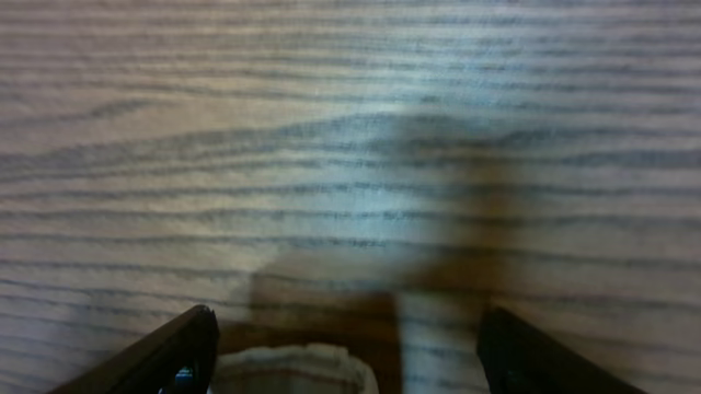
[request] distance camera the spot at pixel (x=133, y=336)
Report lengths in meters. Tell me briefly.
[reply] Its depth is about 0.129 m.
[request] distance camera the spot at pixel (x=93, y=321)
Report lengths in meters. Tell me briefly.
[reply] Its depth is about 0.133 m.
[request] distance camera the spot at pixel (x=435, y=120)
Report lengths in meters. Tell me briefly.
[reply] Its depth is about 0.097 m.
